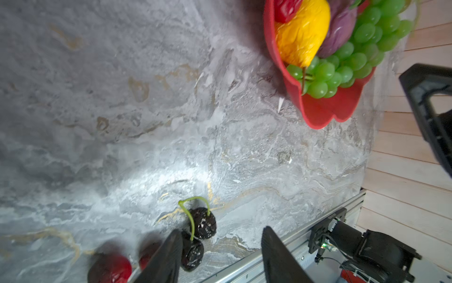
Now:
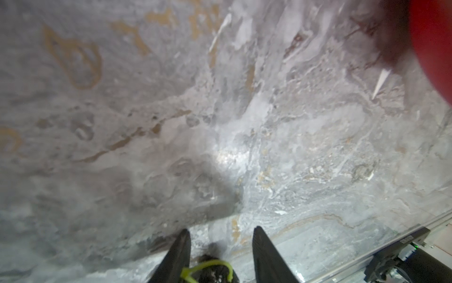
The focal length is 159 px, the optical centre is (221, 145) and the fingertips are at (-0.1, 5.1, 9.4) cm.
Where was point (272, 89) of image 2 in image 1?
[224, 105]
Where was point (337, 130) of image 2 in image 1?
[262, 129]
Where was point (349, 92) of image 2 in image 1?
[264, 108]
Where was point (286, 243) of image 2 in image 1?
[243, 207]
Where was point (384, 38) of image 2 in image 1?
[276, 83]
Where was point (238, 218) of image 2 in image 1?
[211, 182]
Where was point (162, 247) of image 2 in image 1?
[165, 198]
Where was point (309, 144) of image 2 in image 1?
[248, 136]
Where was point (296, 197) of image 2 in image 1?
[245, 171]
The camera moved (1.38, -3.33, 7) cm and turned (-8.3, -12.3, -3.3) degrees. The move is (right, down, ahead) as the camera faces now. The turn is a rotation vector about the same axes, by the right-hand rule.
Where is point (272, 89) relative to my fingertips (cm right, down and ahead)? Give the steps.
Same point in image 1: (224, 105)
Lens distortion: small, but non-square pixels can throw off triangulation
Depth ≈ 8.1 cm
Right of the camera = (x - centre x) · depth / focal length = (272 - 221) · 8.1 / 159 = 2.6 cm
Down from the camera = (y - centre y) · depth / focal length = (89 - 145) · 8.1 / 159 = -2.9 cm
Offset = (right, down, depth) - fingertips = (2.6, -2.9, 8.1) - (-0.1, 5.1, 9.4) = (2.7, -8.0, -1.3) cm
Between the fingers? no
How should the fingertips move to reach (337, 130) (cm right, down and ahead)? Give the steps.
Same point in image 1: (262, 129)
Lens distortion: small
With the camera's turn undone = (262, 129) rotated by (8.3, 12.3, 3.3) degrees = (305, 106)
Disparity in x = 305 - 337 = -32 px
Pixels from centre = 305 - 221 = 84 px
Depth = (focal length · move right - pixels from centre · move ahead) / disparity = (159 · 1.38 - 84 · 7) / (-32) = (219.42 - 588) / (-32) = -368.58 / (-32) = 11.5 cm
Right of the camera = (x - centre x) · depth / focal length = (337 - 221) · 11.5 / 159 = 8.4 cm
Down from the camera = (y - centre y) · depth / focal length = (130 - 145) · 11.5 / 159 = -1.1 cm
Offset = (right, down, depth) - fingertips = (8.4, -1.1, 11.5) - (-0.1, 5.1, 9.4) = (8.5, -6.2, 2.1) cm
Between the fingers? no
